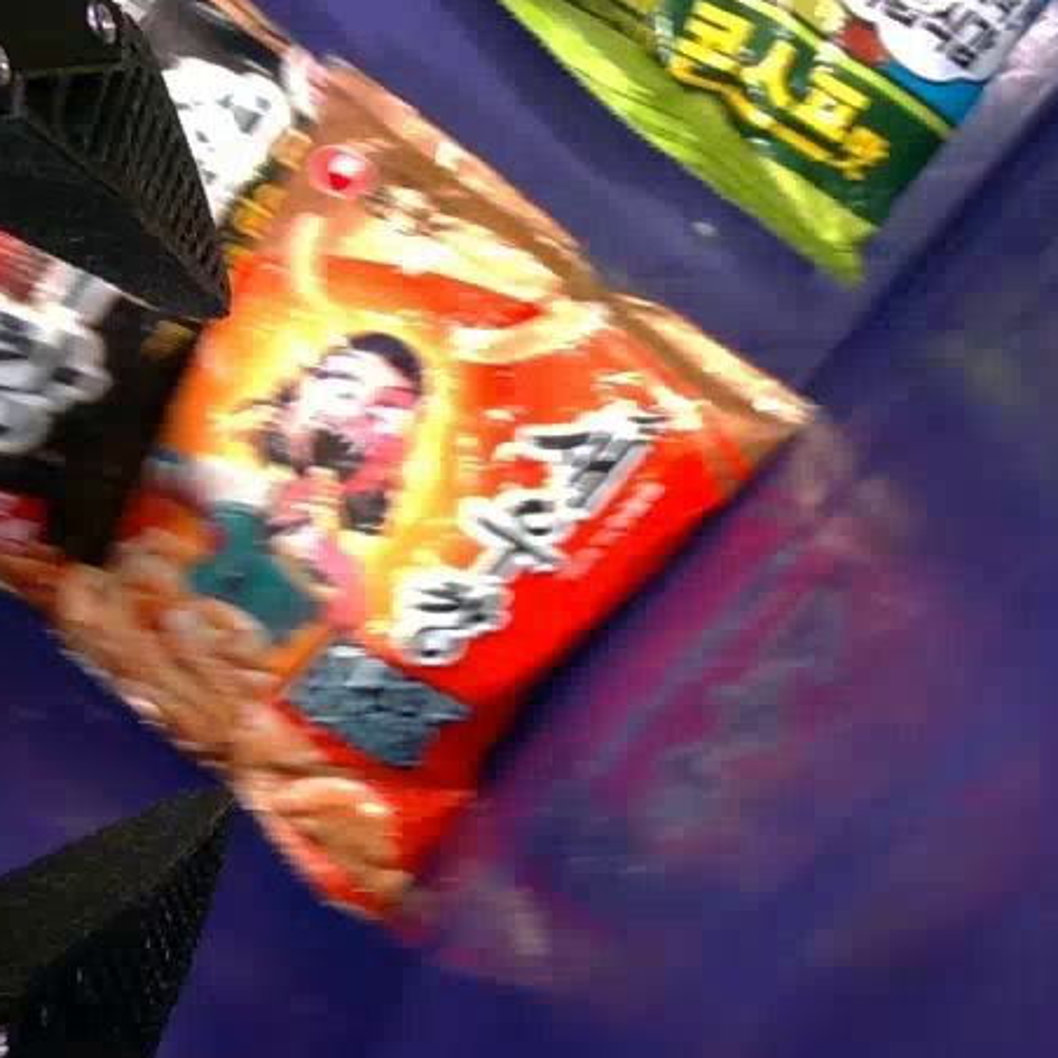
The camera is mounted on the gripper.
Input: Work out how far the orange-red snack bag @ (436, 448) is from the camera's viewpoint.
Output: About 269 millimeters from the camera.
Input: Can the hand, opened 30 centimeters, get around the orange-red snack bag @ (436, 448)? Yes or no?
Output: Yes
